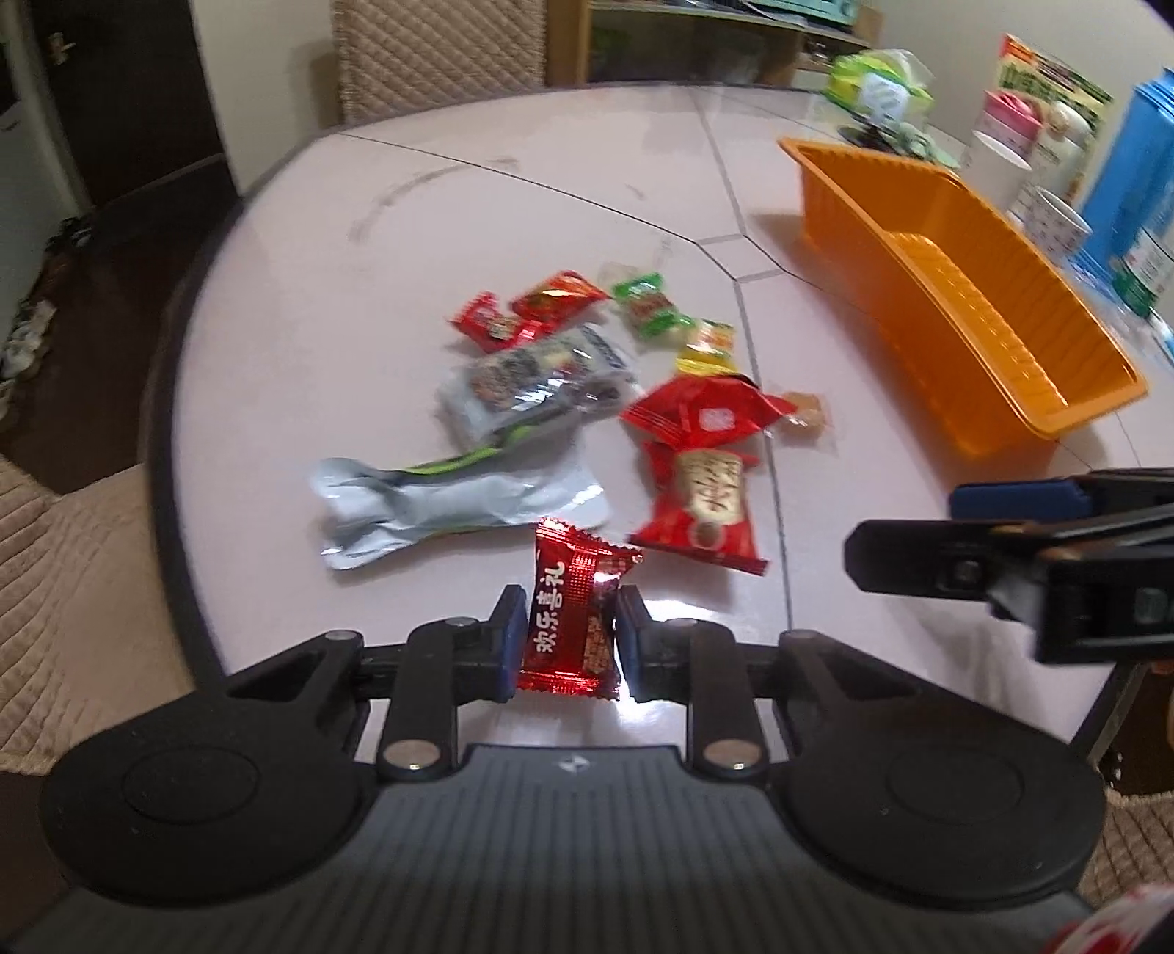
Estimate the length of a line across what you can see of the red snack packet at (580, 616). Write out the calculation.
Real size ≈ 4.7 cm
Endpoints: (571, 693), (590, 534)
Apparent size = √((590 - 571)² + (693 - 534)²) = 160 px
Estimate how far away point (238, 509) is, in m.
0.22
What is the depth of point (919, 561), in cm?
10.5
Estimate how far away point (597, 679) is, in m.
0.14
